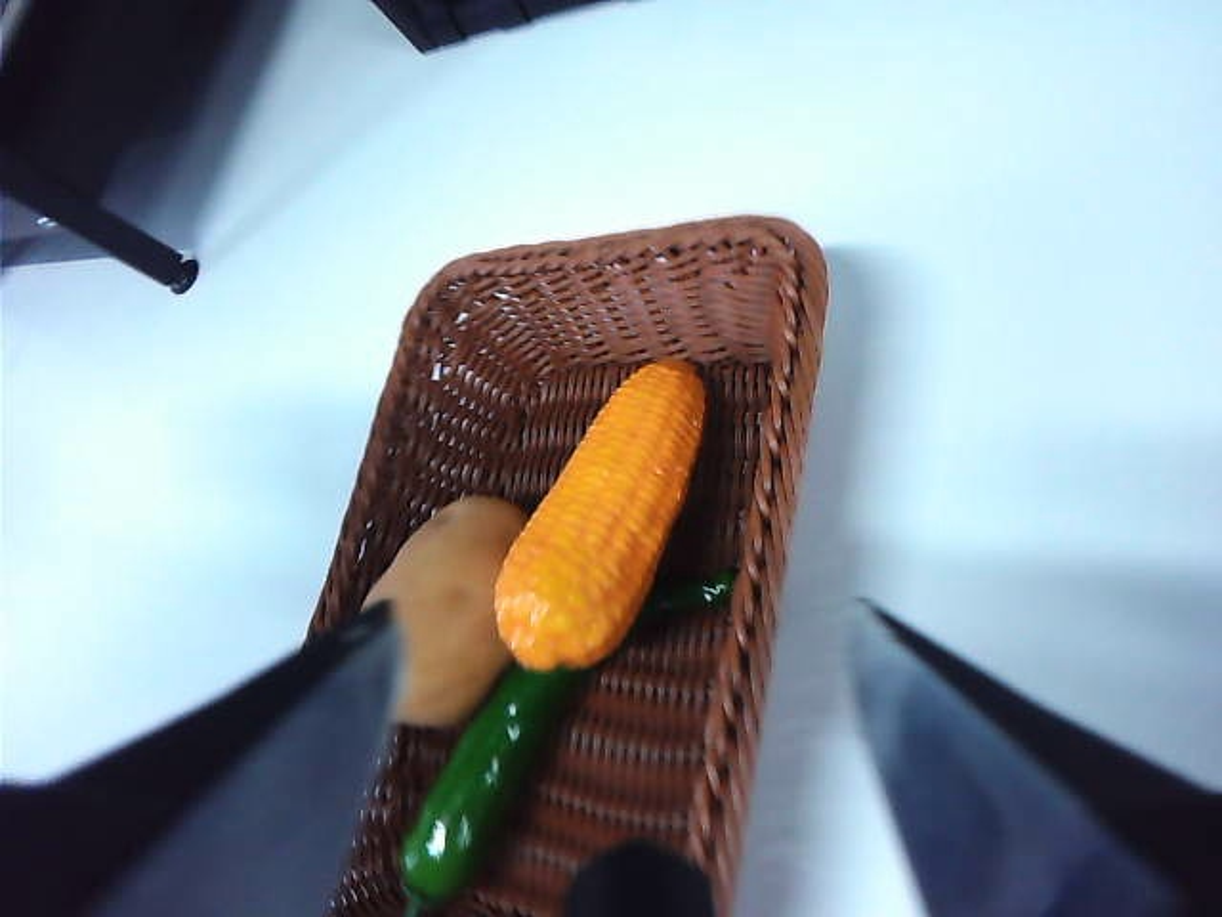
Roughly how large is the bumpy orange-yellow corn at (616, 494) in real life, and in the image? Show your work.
True size ≈ 13.0 cm
Opposite edges: (531, 667), (683, 362)
Size in pixels = √((683 − 531)² + (667 − 362)²) = 341 px
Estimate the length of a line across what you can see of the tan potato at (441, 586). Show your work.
True size ≈ 8.4 cm
Opposite edges: (425, 725), (452, 503)
Size in pixels = √((452 − 425)² + (725 − 503)²) = 224 px
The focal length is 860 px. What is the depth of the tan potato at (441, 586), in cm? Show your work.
Distance from the camera = focal length × true size / size in pixels = 860 × 8.4 / 224 = 32.2 cm
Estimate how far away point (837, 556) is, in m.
0.325
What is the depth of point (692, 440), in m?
0.324
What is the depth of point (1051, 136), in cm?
34.5
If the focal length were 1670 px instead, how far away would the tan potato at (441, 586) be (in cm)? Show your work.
Distance from the camera = focal length × true size / size in pixels = 1670 × 8.4 / 224 = 62.6 cm
